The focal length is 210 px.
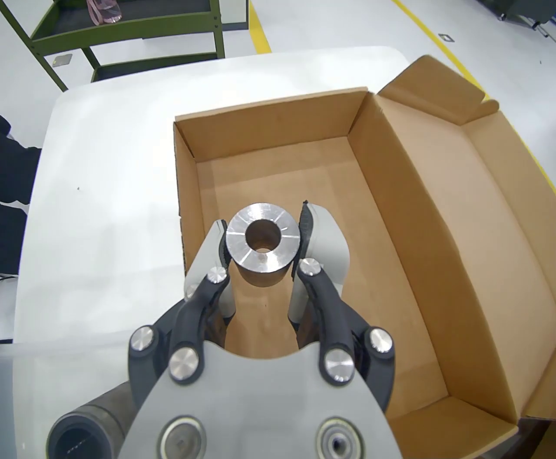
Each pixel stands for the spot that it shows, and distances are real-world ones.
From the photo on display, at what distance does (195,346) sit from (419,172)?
0.209 meters

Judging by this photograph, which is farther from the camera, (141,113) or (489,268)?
(141,113)

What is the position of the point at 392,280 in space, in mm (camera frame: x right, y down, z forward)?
(125, 61, 208)

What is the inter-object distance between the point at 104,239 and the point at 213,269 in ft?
0.699

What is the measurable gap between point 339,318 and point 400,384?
0.609 ft

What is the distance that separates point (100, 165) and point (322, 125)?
286mm

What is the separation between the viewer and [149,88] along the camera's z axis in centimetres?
30.6

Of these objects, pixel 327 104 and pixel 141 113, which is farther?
pixel 141 113

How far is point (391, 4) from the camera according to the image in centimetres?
144.0

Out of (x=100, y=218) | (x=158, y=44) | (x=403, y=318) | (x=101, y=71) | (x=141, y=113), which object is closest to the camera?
(x=403, y=318)

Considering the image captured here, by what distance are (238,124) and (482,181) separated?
0.986 feet

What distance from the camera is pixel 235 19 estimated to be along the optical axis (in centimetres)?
126.8

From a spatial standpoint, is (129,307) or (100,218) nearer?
(129,307)

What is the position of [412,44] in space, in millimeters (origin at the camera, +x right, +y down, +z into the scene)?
(939, -1161, 1246)

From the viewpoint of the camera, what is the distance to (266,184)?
0.246 m

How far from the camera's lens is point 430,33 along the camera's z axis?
1.309 metres

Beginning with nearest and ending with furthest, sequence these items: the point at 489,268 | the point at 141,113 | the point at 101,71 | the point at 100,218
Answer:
the point at 489,268, the point at 100,218, the point at 141,113, the point at 101,71

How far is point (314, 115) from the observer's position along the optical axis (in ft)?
0.744

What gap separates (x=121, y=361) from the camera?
187 mm

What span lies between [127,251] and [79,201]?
98 millimetres

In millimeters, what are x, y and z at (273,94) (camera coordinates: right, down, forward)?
(4, -186, 300)

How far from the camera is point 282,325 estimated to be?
0.195 metres

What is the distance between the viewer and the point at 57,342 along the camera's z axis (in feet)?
0.626
